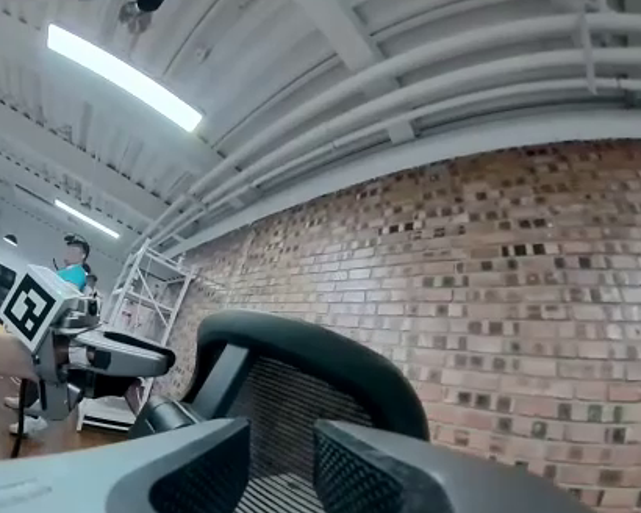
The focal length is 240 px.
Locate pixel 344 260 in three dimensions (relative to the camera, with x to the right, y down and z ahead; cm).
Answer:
(12.7, 1.9, 125.1)

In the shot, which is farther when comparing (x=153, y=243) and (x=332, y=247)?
(x=153, y=243)

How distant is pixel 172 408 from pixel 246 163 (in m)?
2.434

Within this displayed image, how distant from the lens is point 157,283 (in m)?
2.647

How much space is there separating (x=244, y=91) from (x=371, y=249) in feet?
5.106

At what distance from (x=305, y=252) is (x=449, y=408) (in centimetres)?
110.1

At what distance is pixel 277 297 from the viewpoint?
4.559 ft

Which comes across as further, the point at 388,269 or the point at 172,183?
the point at 172,183

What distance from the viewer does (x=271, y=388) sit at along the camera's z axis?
15.3cm

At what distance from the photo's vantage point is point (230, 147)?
2157 mm

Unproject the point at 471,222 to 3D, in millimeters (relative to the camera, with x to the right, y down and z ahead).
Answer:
(646, -160, 968)

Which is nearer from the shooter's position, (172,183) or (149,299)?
(149,299)

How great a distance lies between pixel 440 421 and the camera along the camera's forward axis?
0.630 metres

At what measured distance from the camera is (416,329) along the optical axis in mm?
858

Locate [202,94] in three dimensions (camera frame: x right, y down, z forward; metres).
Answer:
(-0.905, -1.386, 1.672)

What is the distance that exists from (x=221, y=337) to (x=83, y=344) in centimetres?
13.8

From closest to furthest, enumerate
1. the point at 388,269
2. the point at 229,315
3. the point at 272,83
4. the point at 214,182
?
the point at 229,315 < the point at 388,269 < the point at 272,83 < the point at 214,182

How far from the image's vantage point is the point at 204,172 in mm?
2176

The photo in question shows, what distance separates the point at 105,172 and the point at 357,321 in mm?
3717

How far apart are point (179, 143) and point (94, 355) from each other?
2.400 m

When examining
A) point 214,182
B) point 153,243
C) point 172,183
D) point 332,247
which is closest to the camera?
point 332,247

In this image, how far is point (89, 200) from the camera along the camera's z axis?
324.3cm

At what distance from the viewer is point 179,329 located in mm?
1963
